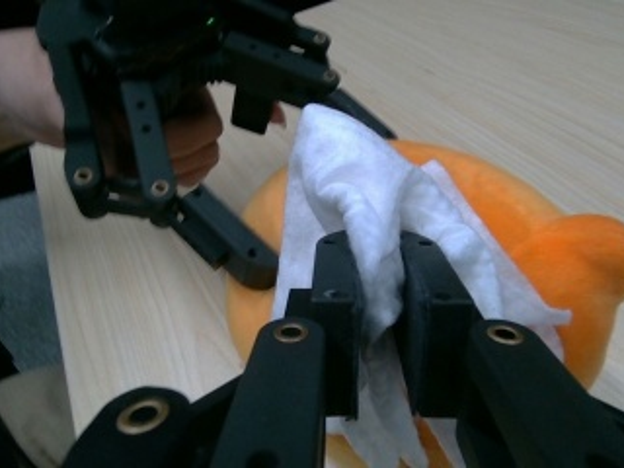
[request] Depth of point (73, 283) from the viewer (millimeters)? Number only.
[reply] 272
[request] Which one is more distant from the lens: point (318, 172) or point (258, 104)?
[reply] point (258, 104)
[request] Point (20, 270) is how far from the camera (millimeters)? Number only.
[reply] 1271
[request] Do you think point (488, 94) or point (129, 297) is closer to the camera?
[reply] point (129, 297)
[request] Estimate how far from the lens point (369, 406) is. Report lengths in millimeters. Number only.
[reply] 88
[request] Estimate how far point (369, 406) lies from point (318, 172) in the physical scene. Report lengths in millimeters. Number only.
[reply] 57
